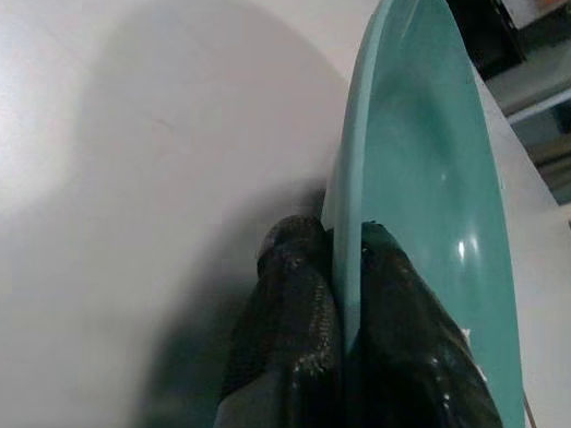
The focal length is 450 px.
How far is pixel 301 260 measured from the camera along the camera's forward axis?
0.07 metres

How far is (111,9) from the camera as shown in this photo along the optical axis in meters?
0.13

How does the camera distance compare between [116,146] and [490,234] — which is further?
[490,234]

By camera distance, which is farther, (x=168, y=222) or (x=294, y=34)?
(x=294, y=34)

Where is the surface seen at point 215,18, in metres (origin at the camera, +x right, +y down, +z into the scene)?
(-0.027, -0.075, 0.168)

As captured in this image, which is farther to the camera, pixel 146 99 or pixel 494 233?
pixel 494 233

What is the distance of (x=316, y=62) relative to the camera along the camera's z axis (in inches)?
8.53

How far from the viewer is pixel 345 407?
6.3 centimetres

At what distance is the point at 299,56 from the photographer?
207 millimetres

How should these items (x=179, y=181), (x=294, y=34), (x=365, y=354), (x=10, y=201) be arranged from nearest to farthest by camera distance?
1. (x=365, y=354)
2. (x=10, y=201)
3. (x=179, y=181)
4. (x=294, y=34)

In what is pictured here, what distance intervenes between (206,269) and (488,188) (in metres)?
0.16

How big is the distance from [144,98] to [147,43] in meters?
0.02

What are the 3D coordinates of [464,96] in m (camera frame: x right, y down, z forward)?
(0.080, -0.052, 0.195)

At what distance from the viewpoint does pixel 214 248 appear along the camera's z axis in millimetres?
131

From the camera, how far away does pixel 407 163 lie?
0.19 m

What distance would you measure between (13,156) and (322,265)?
0.237 feet

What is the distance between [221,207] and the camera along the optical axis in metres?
0.14

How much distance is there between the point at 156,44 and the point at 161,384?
0.328 feet

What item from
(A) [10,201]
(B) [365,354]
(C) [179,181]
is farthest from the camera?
(C) [179,181]

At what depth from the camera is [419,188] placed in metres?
0.20

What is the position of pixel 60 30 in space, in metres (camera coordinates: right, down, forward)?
(-0.058, -0.047, 0.115)

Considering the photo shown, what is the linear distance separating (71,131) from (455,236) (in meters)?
0.18
